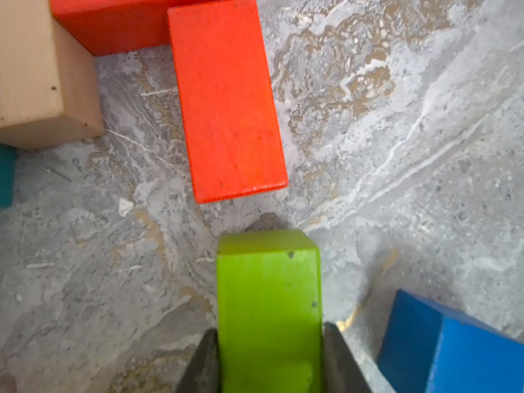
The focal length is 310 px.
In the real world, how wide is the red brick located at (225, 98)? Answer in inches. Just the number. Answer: 1.1
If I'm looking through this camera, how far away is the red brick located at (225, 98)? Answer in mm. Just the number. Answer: 97
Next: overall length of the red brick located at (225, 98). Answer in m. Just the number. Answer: 0.058
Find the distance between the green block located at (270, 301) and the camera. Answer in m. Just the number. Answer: 0.088
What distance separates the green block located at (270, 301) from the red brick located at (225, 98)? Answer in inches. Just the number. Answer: 2.3
